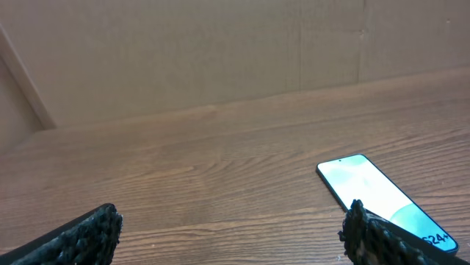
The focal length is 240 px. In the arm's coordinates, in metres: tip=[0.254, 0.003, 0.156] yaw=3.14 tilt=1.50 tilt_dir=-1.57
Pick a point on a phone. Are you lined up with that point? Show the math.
Phone: pixel (355, 179)
Where the gripper would land if lowered straight down: below the picture
Offset right in the picture ≈ 0.142 m
Offset up in the picture ≈ 0.176 m
Picture right, in the arm's axes = (cos(yaw), sin(yaw)) = (cos(3.14), sin(3.14)) = (-1.000, 0.002)
Picture up, in the arm's axes = (-sin(yaw), cos(yaw)) = (-0.002, -1.000)
Move = offset right × picture right + offset up × picture up = 0.142 × (-1.000, 0.002) + 0.176 × (-0.002, -1.000) = (-0.142, -0.176) m
Target = tip + move = (0.254, 0.003) + (-0.142, -0.176) = (0.112, -0.173) m
Distance to move = √((-0.142)² + (-0.176)²) = 0.226 m
Lined up (within 0.02 m)? 0.226 ≥ 0.02, so no
